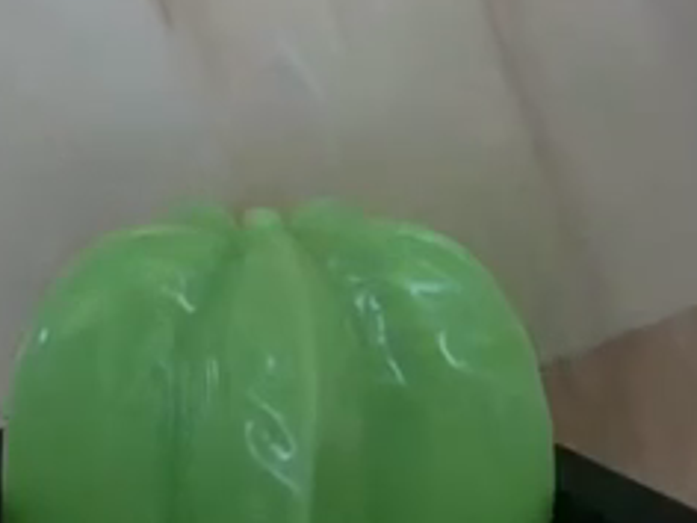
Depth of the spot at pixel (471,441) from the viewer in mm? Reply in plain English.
In this image, the depth of the spot at pixel (471,441) is roughly 87 mm.
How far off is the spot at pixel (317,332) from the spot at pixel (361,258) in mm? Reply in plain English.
The actual distance between the spot at pixel (361,258) and the spot at pixel (317,332) is close to 10 mm.
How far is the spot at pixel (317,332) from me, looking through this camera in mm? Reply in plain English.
The z-distance from the camera to the spot at pixel (317,332) is 85 mm.
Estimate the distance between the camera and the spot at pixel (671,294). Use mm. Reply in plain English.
The estimated depth of the spot at pixel (671,294) from the camera is 112 mm.
